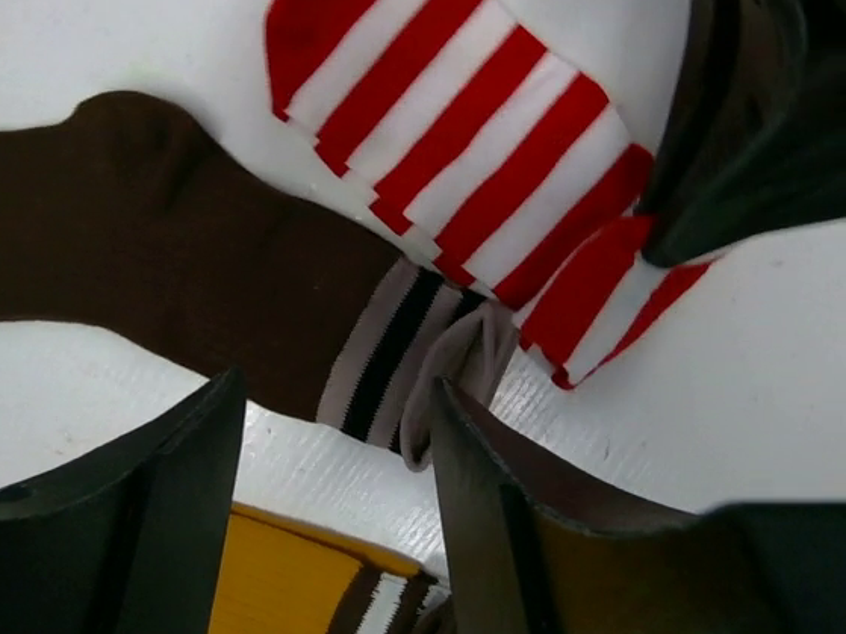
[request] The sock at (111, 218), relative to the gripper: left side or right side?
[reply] Going by the photo, left.
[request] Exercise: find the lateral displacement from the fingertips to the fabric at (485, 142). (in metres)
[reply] 0.051 m right or so.
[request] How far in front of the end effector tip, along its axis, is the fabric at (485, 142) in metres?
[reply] 0.107 m from the fingertips.
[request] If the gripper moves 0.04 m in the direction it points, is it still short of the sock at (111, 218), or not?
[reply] Yes.
